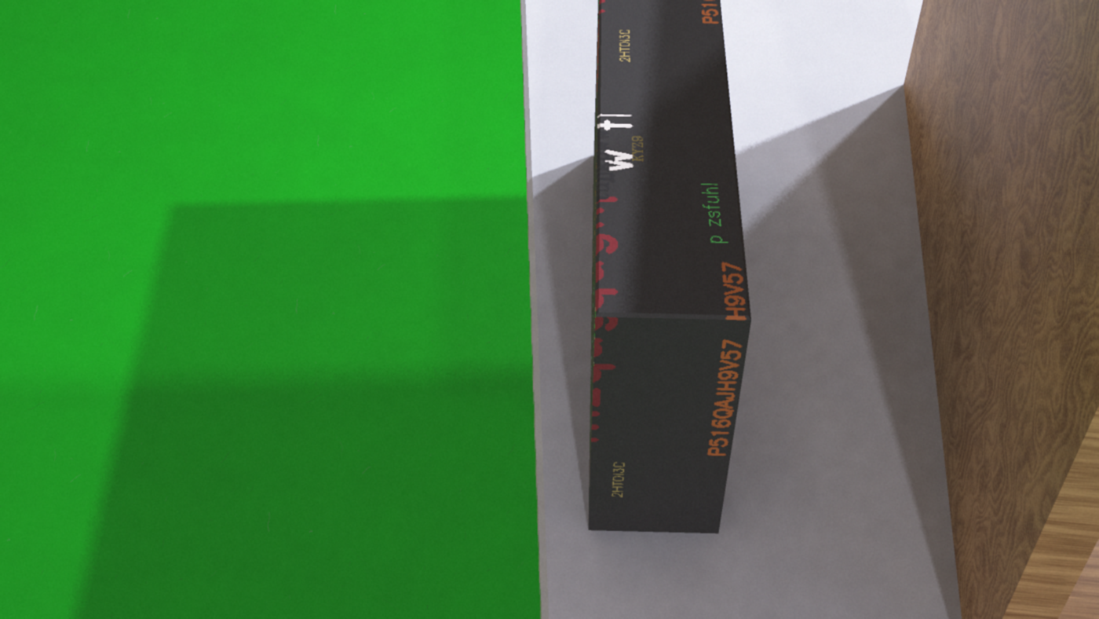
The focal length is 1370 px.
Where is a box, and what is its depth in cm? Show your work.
Location: (664, 270)
Edge pixels: (592, 265), (745, 267)
Size in pixels = √((745 - 592)² + (267 - 265)²) = 153 px
True size ≈ 3.9 cm
Depth = focal length × true size / size in pixels = 1370 × 3.9 / 153 = 34.9 cm
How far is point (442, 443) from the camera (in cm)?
122.2
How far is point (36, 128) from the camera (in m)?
1.530
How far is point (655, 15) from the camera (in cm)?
41.9
